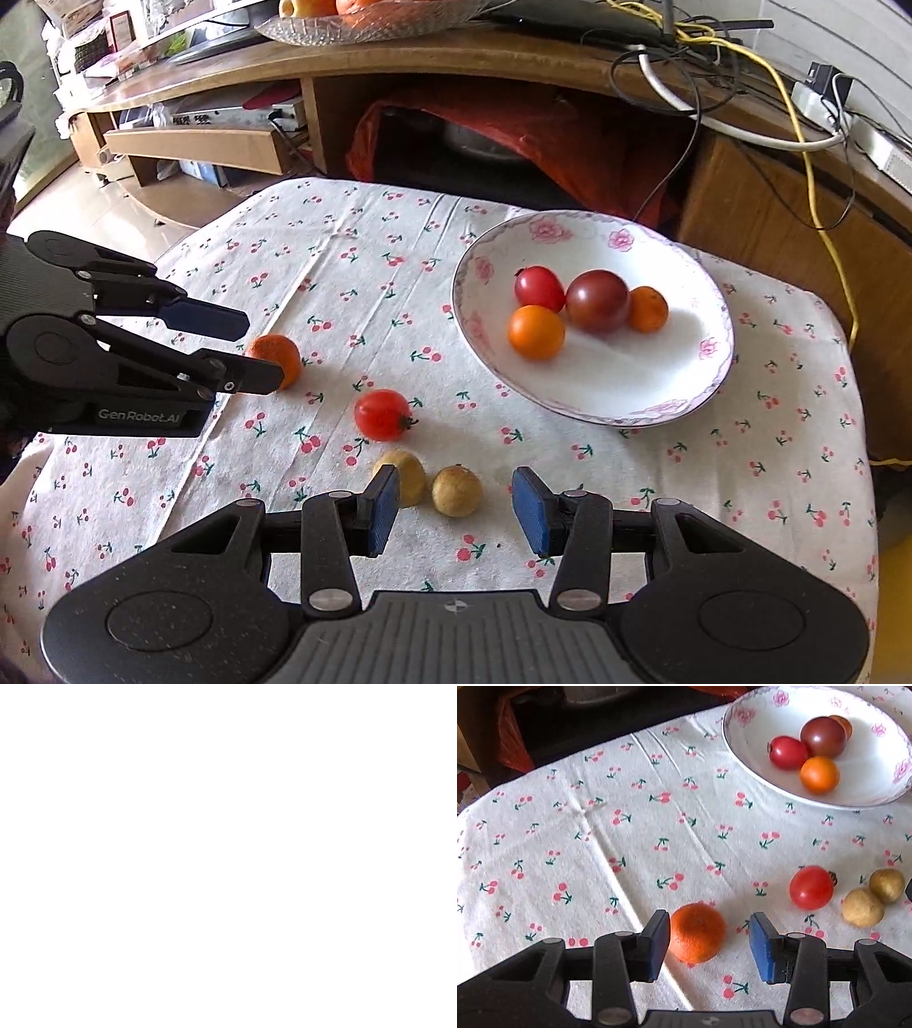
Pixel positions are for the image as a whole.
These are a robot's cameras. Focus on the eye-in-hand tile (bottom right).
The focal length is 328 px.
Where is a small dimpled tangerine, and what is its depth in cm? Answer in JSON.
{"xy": [698, 933], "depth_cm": 17.3}
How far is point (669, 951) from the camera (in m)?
0.191
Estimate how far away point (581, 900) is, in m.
0.212
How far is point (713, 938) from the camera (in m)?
0.176
